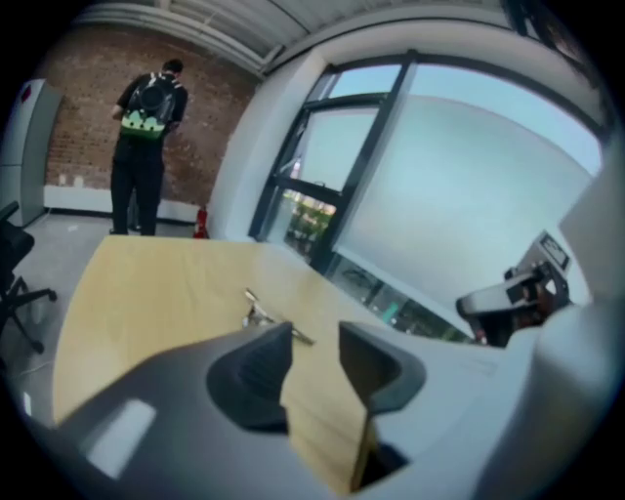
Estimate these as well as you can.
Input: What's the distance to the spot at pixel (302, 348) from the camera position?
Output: roughly 8.8 inches
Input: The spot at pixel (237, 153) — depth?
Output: roughly 54.2 inches
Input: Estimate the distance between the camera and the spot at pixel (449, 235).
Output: roughly 23.3 inches
